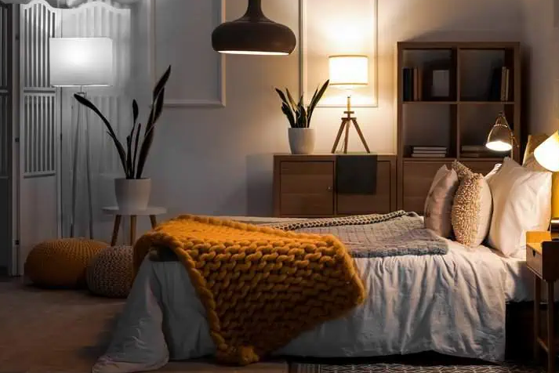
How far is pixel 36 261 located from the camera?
20.2ft

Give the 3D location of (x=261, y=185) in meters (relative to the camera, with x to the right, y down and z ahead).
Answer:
(-0.14, -0.01, 7.10)

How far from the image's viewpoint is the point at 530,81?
6514mm

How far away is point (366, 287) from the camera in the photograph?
4.16 metres

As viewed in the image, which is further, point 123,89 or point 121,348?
point 123,89

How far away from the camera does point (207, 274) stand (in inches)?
161

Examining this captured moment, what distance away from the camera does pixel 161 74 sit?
279 inches

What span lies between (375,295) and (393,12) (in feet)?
10.9

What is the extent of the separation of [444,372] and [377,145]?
3.13 metres

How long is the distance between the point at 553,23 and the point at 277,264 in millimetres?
2814

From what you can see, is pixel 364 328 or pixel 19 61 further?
pixel 19 61

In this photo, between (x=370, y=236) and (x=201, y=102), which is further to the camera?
(x=201, y=102)

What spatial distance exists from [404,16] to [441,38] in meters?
0.31

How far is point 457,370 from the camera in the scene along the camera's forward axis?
4.16m

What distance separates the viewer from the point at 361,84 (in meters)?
6.68

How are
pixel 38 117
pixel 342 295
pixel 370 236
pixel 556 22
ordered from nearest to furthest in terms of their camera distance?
pixel 342 295, pixel 370 236, pixel 556 22, pixel 38 117

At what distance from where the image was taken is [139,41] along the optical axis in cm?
708

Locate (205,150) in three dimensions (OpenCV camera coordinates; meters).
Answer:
(-0.55, -0.27, 7.11)

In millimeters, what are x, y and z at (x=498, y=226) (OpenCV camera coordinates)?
(1044, 189, 4502)

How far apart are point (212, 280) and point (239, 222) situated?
0.88 m

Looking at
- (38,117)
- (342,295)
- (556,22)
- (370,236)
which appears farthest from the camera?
(38,117)

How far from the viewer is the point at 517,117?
21.2 ft

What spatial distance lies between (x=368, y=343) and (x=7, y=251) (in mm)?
3453
